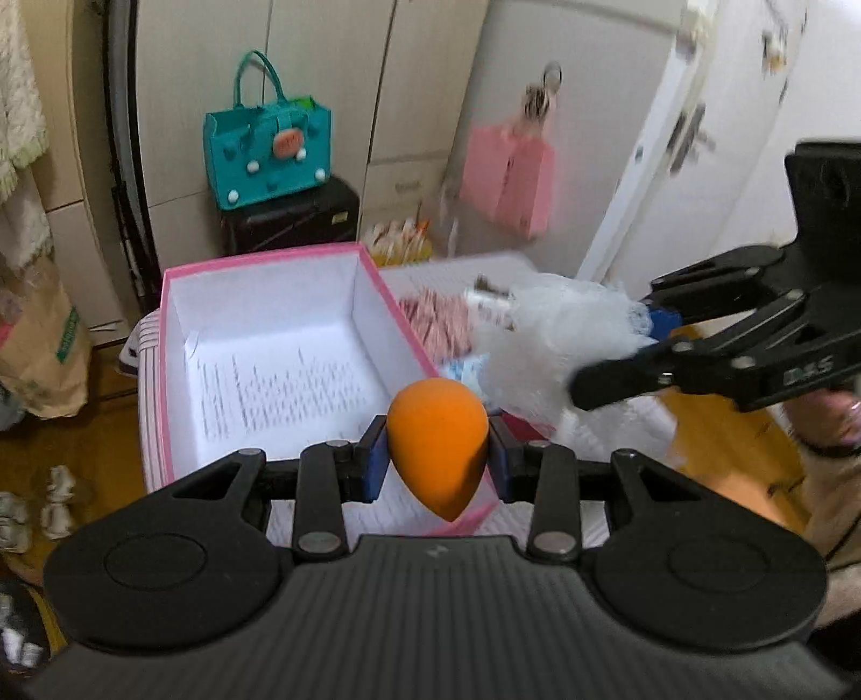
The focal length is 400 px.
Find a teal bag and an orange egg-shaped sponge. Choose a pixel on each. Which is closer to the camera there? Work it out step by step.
Teal bag: at (273, 149), depth ≈ 76.1 cm
Orange egg-shaped sponge: at (437, 421), depth ≈ 13.0 cm
Compare the depths: 13.0 < 76.1
Closer to the camera: orange egg-shaped sponge
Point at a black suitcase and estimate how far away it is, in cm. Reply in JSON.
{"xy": [318, 215], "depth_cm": 93.6}
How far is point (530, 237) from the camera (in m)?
1.189
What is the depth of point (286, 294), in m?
0.397
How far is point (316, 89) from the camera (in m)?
0.899
